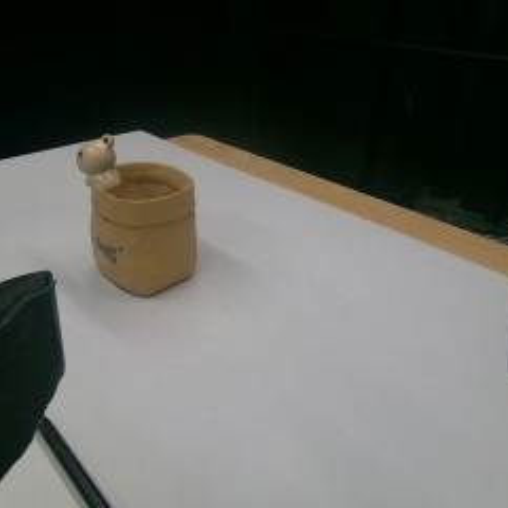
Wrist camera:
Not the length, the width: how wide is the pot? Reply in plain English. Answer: I'd estimate 7.4 cm.
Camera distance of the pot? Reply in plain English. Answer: It's roughly 31.2 cm from the lens.
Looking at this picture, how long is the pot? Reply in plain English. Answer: About 10.5 cm.
